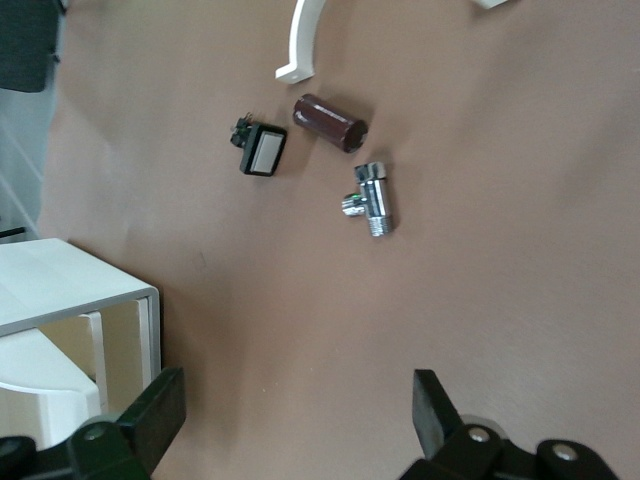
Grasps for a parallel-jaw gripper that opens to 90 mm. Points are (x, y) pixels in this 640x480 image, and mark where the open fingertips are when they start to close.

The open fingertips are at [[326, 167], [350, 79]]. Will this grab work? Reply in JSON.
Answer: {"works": true}

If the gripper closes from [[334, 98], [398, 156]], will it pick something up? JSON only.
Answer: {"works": false, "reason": "finger_hits_object"}

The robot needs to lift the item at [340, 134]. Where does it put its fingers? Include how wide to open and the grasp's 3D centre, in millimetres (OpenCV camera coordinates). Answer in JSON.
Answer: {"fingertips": [[324, 148], [346, 95]], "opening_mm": 49, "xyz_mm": [10, -105, 334]}

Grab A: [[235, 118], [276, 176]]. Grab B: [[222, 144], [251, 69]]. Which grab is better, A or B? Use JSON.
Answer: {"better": "A", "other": "misses"}

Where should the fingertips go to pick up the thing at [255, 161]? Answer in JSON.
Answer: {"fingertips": [[249, 184], [277, 102]]}

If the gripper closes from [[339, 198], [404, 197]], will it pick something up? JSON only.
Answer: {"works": true}

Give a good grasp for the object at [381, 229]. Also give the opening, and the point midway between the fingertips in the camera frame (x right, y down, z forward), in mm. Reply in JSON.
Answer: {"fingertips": [[340, 204], [402, 196]], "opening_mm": 59, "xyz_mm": [39, -36, 324]}

